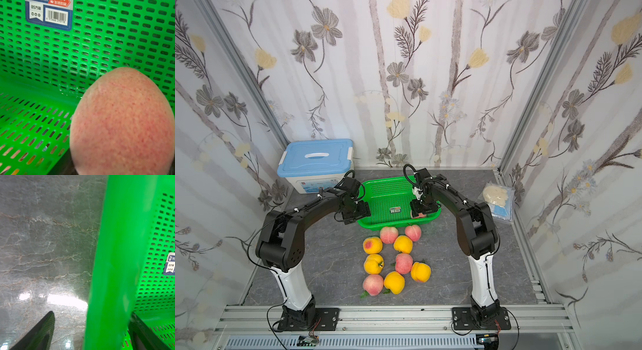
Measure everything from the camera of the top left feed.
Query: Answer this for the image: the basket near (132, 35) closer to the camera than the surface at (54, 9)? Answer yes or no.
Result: yes
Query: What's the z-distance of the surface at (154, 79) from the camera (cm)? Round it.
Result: 12 centimetres
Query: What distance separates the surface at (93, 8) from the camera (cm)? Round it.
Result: 12 centimetres
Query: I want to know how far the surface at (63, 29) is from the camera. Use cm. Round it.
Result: 14 centimetres
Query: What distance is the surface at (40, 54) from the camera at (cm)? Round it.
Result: 16 centimetres
